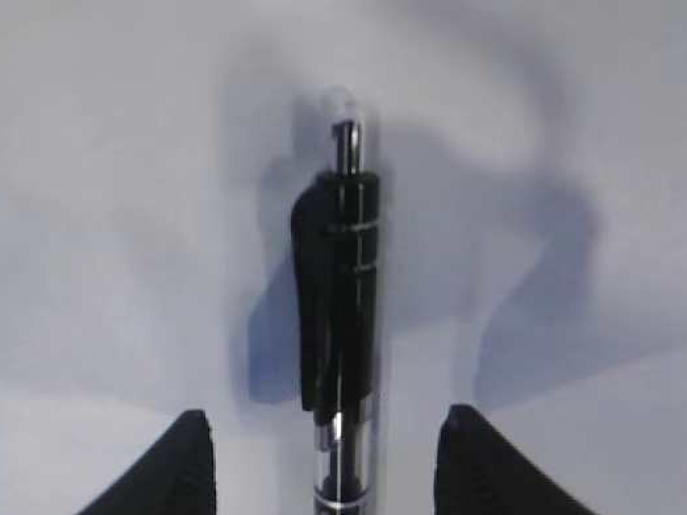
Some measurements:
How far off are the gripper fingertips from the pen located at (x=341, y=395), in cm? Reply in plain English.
Right now, the pen located at (x=341, y=395) is 0.7cm from the gripper tips.
